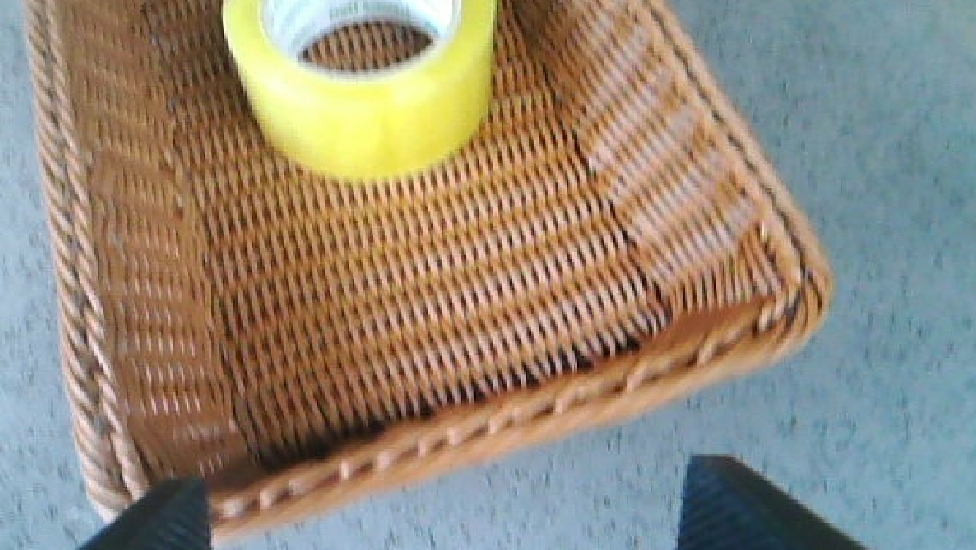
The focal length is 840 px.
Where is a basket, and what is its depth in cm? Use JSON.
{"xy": [291, 336], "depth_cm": 32.5}
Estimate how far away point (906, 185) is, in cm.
35.9
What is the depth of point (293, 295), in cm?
33.2
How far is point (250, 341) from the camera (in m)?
0.324
